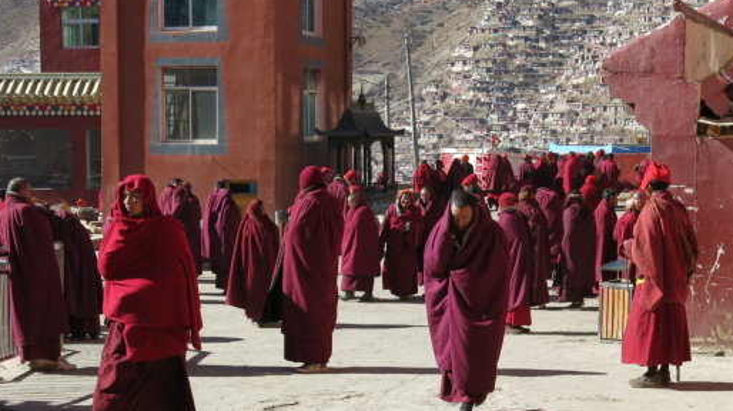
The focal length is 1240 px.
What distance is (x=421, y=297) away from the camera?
16.1m

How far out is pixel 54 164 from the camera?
2902 centimetres

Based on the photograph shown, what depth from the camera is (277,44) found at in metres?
24.1

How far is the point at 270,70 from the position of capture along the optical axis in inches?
947

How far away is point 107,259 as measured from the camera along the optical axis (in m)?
7.31

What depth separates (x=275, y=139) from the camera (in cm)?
2428

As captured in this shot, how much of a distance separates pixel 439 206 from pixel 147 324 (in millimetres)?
10013

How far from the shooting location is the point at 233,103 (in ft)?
80.2

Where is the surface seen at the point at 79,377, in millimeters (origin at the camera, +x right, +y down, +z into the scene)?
(-2331, 1394, 10020)

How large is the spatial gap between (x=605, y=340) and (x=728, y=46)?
340cm

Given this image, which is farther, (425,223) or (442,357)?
(425,223)

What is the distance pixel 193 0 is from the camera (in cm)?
2474

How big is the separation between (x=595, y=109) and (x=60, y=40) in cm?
4954

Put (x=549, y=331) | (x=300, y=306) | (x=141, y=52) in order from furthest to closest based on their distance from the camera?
(x=141, y=52) > (x=549, y=331) > (x=300, y=306)

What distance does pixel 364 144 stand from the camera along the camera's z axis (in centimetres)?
2792

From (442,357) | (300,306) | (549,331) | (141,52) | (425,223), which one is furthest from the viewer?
(141,52)

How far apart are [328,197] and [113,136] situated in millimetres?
15472

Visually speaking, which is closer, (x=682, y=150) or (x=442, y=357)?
(x=442, y=357)

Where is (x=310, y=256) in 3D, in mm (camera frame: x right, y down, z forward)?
(-466, 419, 10217)

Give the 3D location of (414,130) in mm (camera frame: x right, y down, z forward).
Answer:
(1546, -2421, 40006)

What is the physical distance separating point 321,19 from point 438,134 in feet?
166

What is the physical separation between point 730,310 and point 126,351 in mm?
6014

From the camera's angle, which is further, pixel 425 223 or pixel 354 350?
pixel 425 223
